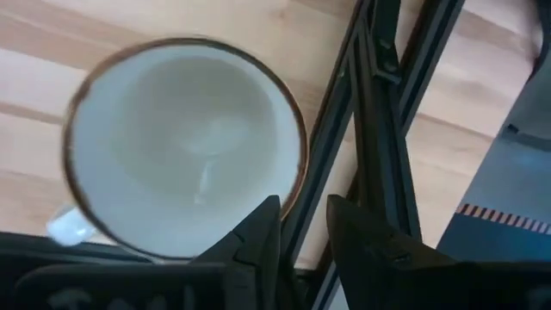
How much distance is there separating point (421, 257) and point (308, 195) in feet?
0.607

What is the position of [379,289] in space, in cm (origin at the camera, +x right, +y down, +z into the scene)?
(2.4, 3.1, 6.5)

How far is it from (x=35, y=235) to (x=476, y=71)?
40.6cm

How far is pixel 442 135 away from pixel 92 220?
0.285 metres

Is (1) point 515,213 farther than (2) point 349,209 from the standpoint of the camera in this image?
Yes

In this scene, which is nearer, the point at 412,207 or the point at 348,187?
the point at 412,207

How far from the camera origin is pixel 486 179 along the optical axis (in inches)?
54.02

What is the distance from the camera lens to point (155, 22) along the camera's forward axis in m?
0.192

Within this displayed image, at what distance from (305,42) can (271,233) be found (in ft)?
0.589

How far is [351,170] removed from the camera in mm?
256

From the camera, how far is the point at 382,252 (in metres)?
0.063

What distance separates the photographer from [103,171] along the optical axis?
11.2 centimetres

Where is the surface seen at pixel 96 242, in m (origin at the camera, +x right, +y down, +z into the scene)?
(-0.155, 0.074, 0.240)

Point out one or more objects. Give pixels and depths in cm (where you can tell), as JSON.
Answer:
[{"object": "cream-white mug", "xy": [186, 186]}, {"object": "cream mug", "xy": [194, 146]}, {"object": "handle", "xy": [70, 226], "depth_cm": 12.1}]

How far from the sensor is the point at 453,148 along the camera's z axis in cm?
27.6

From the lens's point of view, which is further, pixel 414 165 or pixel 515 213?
pixel 515 213

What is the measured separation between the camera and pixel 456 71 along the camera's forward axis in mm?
247

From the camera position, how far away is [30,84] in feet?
0.627
